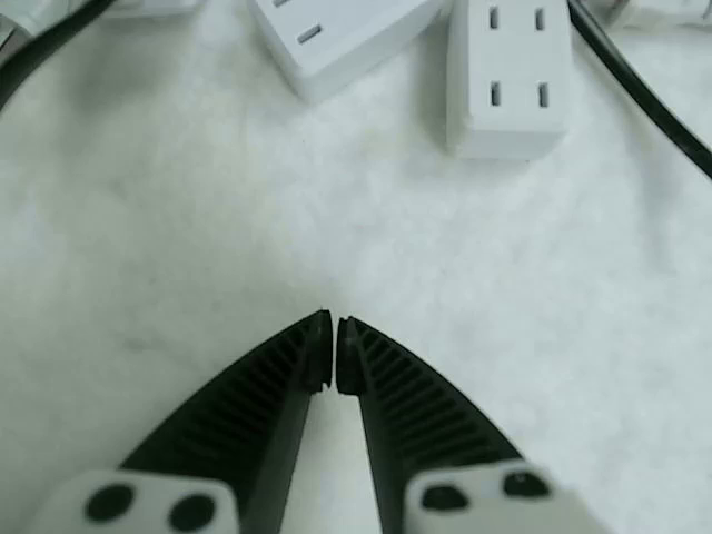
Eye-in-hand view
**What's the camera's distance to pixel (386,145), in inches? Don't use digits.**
Seven inches.

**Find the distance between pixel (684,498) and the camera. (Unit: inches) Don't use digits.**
Six inches.

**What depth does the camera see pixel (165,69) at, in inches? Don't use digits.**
Seven inches.

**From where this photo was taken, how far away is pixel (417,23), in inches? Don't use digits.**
Six inches.

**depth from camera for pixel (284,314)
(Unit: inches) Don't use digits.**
Six inches.

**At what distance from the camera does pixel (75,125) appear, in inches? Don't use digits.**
Seven inches.

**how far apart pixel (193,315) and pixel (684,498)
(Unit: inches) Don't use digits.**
Six inches.

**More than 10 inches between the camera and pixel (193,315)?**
No.

